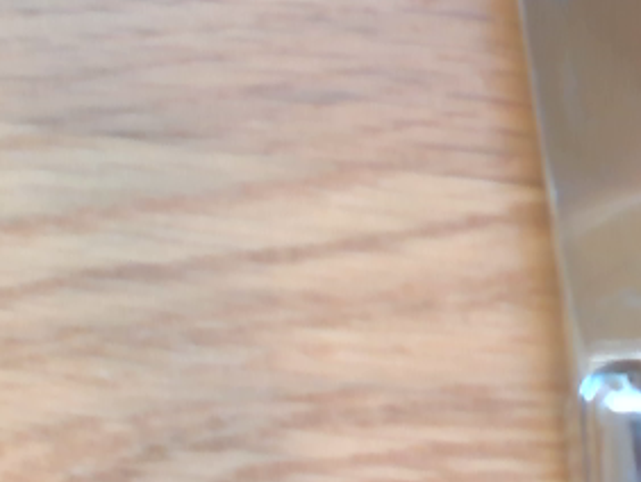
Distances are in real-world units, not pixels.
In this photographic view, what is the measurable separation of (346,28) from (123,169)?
0.027m

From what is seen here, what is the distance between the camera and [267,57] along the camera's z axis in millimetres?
144

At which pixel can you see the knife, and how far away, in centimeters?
(617, 178), 14.2 centimeters

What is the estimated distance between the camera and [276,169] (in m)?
0.144

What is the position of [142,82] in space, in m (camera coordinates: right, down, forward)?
(-0.019, -0.016, 0.144)

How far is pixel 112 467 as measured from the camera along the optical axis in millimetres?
143

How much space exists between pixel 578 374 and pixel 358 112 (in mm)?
36

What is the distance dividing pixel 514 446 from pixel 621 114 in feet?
0.119

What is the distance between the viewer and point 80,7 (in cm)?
14.4

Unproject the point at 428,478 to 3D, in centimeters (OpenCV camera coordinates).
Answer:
(1.1, 2.5, 14.3)

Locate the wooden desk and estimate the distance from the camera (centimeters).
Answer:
[30, 292], 14.3 centimeters

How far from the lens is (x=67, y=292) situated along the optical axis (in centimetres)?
14.3

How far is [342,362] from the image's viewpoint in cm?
14.3

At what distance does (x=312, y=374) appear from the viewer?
14.3 centimetres

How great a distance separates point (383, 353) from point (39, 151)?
4.1 centimetres

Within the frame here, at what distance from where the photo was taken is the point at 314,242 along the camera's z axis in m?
0.143
